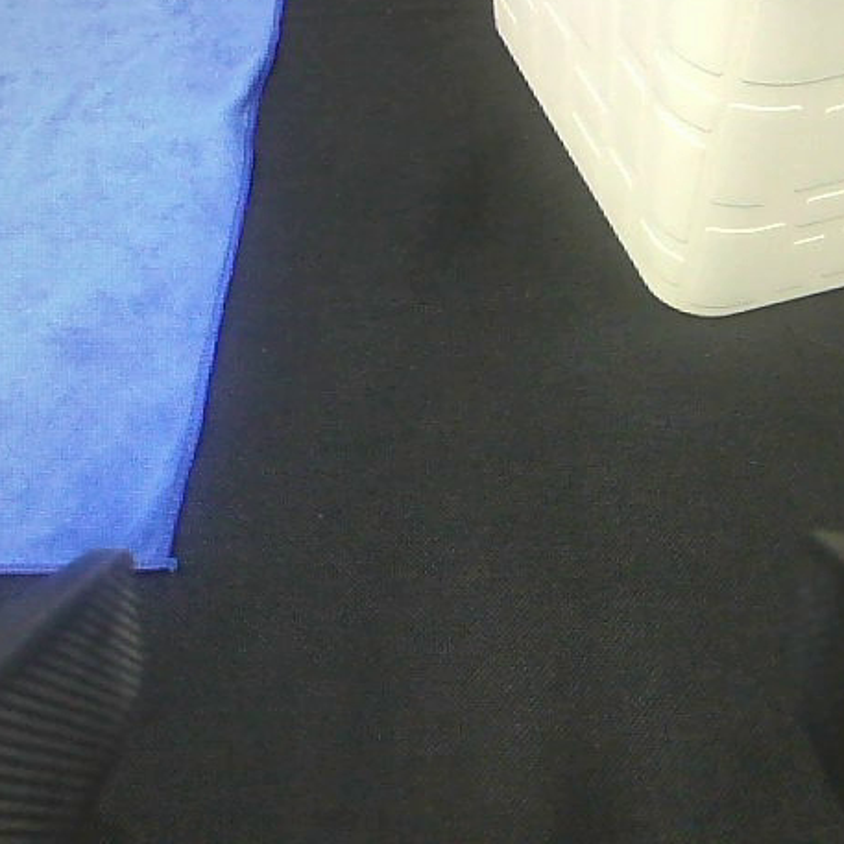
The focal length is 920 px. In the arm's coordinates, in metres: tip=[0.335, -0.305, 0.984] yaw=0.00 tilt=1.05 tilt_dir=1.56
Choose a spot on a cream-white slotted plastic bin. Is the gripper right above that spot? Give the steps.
Cream-white slotted plastic bin: at (787, 124)
Where the gripper would land: below the image
Gap right in the image ≈ 0.129 m
Gap up in the image ≈ 0.232 m
Image right, in the arm's axes = (cos(yaw), sin(yaw)) = (cos(0.00), sin(0.00)) = (1.000, 0.000)
Image up, in the arm's axes = (-sin(yaw), cos(yaw)) = (0.000, 1.000)
Move = gap right × image right + gap up × image up = 0.129 × (1.000, 0.000) + 0.232 × (0.000, 1.000) = (0.129, 0.232) m
Target = tip + move = (0.335, -0.305) + (0.129, 0.232) = (0.464, -0.073) m
Length of the move = √(0.129² + 0.232²) = 0.265 m
Lined up (within 0.02 m)? 0.265 ≥ 0.02, so no
